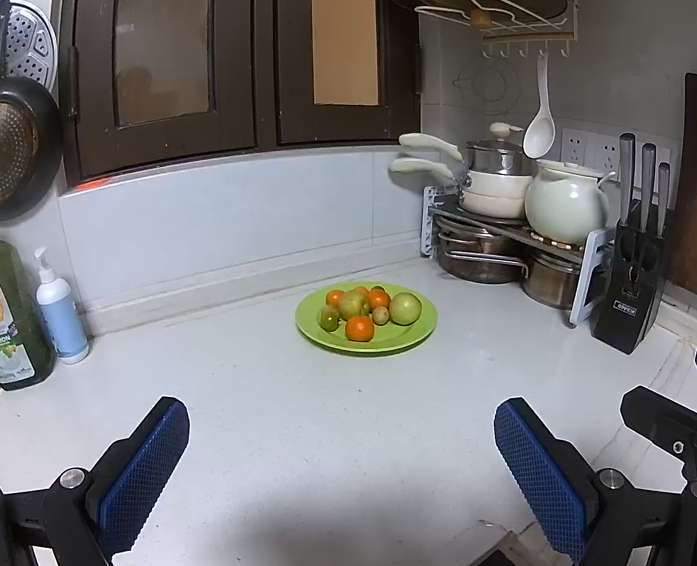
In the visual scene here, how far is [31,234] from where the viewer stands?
433 millimetres

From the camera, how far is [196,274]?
0.62 metres

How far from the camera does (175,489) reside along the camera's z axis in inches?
11.46

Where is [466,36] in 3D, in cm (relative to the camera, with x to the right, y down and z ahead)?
(26.5, -55.4, 66.9)

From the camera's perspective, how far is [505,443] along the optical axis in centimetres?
10.0

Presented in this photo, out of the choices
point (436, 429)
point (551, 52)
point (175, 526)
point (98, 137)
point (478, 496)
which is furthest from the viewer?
point (551, 52)

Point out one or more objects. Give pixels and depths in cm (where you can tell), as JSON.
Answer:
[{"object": "dish soap bottle", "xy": [3, 311]}, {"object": "white speckled kitchen countertop", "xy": [322, 446], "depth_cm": 35.5}, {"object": "pot rack", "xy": [585, 277], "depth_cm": 50.4}]

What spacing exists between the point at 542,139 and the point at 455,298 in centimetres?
35.7

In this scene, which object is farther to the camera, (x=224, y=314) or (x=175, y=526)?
(x=224, y=314)

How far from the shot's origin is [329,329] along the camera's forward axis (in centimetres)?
55.1

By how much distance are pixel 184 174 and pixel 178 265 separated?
158mm

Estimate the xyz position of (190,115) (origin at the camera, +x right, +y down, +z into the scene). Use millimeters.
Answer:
(-282, -305, 579)

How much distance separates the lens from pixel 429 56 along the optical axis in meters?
0.74

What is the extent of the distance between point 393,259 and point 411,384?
41.7 centimetres

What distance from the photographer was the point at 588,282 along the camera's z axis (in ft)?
1.68

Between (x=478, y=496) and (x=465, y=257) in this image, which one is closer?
(x=478, y=496)

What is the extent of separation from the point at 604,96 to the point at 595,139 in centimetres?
9.6

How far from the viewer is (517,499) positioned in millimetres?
278
